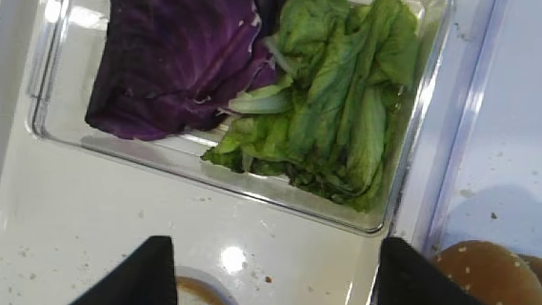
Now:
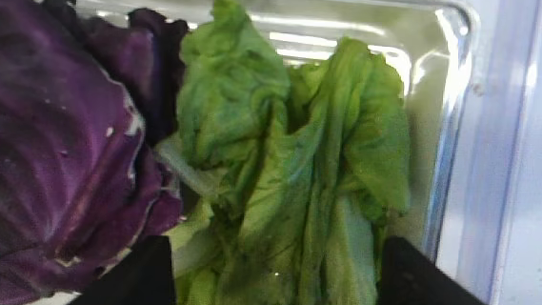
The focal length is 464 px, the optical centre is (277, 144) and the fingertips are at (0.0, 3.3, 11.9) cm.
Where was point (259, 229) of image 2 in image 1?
[320, 90]
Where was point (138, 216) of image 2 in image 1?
[248, 77]
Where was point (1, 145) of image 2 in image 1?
[172, 25]
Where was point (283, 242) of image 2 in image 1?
[332, 104]
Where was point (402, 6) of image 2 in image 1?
out of view
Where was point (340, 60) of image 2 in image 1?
[381, 2]
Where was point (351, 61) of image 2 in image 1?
[388, 3]
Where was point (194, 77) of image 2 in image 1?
out of view
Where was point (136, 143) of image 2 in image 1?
[255, 31]
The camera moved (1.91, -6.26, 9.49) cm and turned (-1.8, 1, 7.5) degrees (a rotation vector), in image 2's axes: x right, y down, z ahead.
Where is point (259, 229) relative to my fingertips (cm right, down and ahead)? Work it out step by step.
In image 1: (320, 90)
Lens distortion: small
Corrected for the turn = (320, 90) rotated by (1.8, -1, -7.5) degrees = (304, 71)
Disparity in y = 71 − 229 = -158 px
Pixels from centre = 71 − 144 = -73 px
Depth = (focal length × move down − pixels from centre × move ahead) ÷ disparity = (464 × (-6.26) − (-73) × 9.49) ÷ (-158) = (-2904.64 − (-692.77)) ÷ (-158) = -2211.87 ÷ (-158) = 14.0 cm
Right of the camera = (x − centre x) × depth ÷ focal length = (259 − 277) × 14.0 ÷ 464 = -0.5 cm
Down from the camera = (y − centre y) × depth ÷ focal length = (229 − 144) × 14.0 ÷ 464 = 2.6 cm
From the fingertips = (right, down, depth) − fingertips = (-0.5, 2.6, 14.0) − (0.0, 3.3, 11.9) = (-0.5, -0.7, 2.1) cm
Between the fingers? no
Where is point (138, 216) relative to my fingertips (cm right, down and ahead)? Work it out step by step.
In image 1: (248, 77)
Lens distortion: small
Corrected for the turn = (248, 77) rotated by (1.8, -1, -7.5) degrees = (230, 67)
Disparity in y = 67 − 216 = -149 px
Pixels from centre = 67 − 144 = -77 px
Depth = (focal length × move down − pixels from centre × move ahead) ÷ disparity = (464 × (-6.26) − (-77) × 9.49) ÷ (-149) = (-2904.64 − (-730.73)) ÷ (-149) = -2173.91 ÷ (-149) = 14.6 cm
Right of the camera = (x − centre x) × depth ÷ focal length = (138 − 277) × 14.6 ÷ 464 = -4.4 cm
Down from the camera = (y − centre y) × depth ÷ focal length = (216 − 144) × 14.6 ÷ 464 = 2.3 cm
From the fingertips = (right, down, depth) − fingertips = (-4.4, 2.3, 14.6) − (0.0, 3.3, 11.9) = (-4.4, -1.0, 2.7) cm
Between the fingers? no
